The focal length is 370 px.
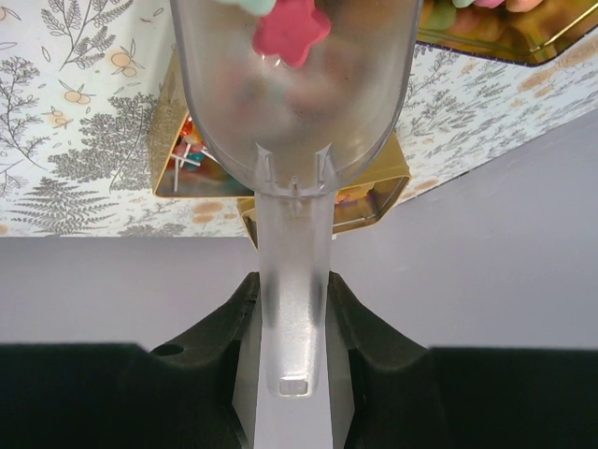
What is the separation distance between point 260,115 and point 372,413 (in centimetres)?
7.1

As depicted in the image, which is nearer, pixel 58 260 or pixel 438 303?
pixel 58 260

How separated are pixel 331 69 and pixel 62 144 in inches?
10.94

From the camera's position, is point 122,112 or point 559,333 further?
point 559,333

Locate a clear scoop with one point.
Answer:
[295, 103]

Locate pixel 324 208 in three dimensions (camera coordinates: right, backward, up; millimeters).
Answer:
(8, -110, 6)

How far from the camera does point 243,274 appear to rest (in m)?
0.670

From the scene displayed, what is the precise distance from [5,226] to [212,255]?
11.84 inches

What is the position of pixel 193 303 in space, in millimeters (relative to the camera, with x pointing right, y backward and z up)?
(-170, -590, -120)

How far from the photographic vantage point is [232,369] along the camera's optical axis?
6.8 cm

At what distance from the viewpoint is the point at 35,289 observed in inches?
17.99

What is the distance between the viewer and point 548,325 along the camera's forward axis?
0.537m

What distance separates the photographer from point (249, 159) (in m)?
0.099

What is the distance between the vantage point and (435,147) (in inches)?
18.29

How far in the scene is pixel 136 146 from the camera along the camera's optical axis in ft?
1.020

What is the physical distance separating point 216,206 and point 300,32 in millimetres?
415

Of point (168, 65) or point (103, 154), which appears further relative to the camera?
point (103, 154)

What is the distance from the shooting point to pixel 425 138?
433 mm
